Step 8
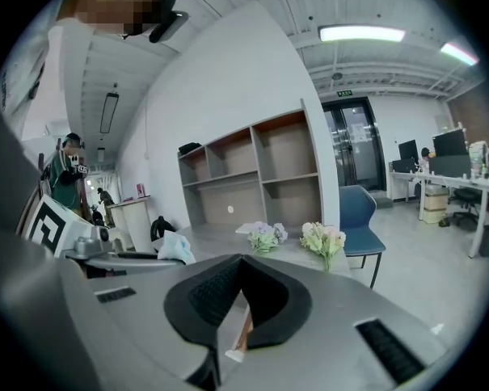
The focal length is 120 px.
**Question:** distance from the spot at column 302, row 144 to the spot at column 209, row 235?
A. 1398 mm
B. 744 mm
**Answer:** B. 744 mm

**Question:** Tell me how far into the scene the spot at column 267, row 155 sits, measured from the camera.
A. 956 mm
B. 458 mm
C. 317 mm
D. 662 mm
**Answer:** D. 662 mm

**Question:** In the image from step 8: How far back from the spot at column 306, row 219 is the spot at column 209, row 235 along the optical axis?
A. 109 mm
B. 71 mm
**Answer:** A. 109 mm

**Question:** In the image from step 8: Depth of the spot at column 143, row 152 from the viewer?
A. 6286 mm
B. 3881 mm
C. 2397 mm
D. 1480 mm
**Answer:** D. 1480 mm

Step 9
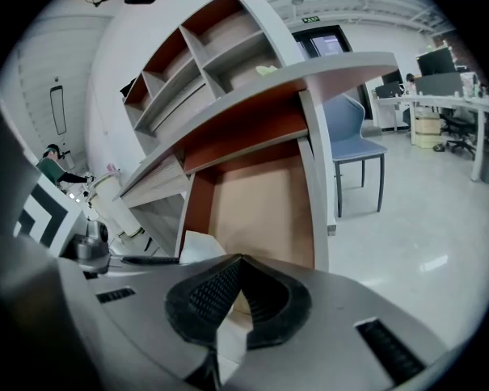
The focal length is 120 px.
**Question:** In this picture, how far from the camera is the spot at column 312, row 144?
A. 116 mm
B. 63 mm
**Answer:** A. 116 mm

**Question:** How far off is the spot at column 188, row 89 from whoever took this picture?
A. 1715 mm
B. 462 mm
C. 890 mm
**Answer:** B. 462 mm

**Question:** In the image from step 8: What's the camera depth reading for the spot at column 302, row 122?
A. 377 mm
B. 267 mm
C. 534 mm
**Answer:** C. 534 mm

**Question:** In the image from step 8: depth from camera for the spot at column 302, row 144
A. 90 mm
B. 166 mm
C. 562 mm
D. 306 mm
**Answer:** C. 562 mm

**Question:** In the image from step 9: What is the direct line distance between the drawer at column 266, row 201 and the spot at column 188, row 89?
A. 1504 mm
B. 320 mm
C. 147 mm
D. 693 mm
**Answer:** D. 693 mm

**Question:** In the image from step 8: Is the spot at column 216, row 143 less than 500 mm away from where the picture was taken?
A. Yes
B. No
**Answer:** B. No

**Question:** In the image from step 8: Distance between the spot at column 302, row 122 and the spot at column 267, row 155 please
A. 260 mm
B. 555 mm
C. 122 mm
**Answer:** A. 260 mm

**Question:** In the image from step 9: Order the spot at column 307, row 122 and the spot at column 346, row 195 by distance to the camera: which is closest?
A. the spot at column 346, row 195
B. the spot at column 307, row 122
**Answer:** B. the spot at column 307, row 122

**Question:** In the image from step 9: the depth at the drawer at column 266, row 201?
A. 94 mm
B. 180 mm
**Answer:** B. 180 mm

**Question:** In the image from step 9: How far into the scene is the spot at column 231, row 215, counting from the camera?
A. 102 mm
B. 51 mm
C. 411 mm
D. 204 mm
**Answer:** D. 204 mm

